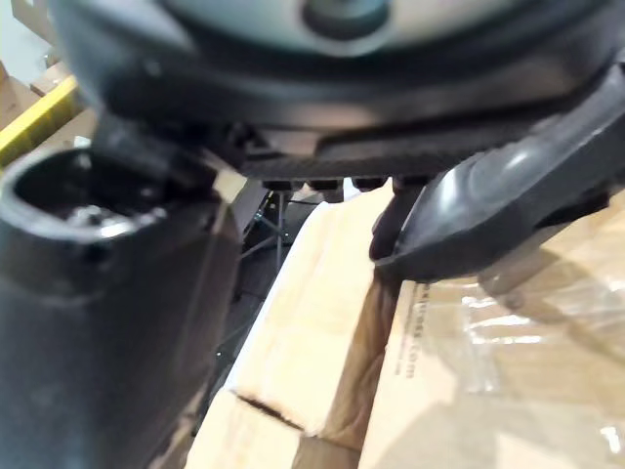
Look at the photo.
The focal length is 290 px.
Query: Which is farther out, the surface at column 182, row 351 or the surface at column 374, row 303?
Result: surface at column 374, row 303
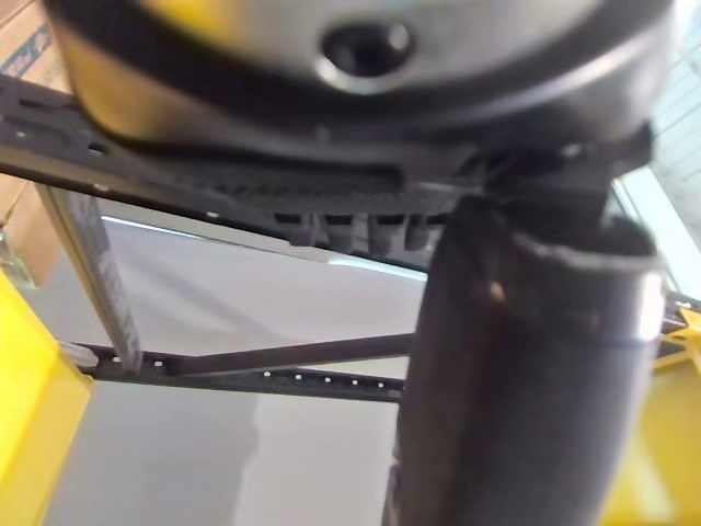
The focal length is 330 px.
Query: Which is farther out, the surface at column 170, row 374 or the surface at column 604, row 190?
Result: surface at column 170, row 374
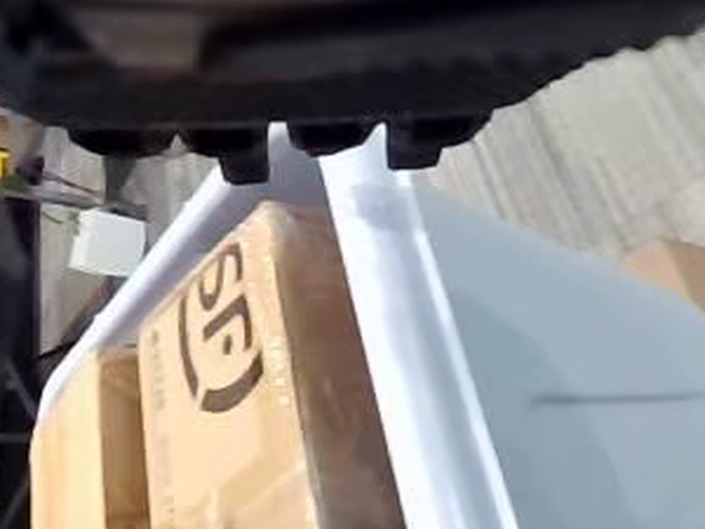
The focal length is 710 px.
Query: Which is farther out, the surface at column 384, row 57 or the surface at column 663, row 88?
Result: surface at column 663, row 88
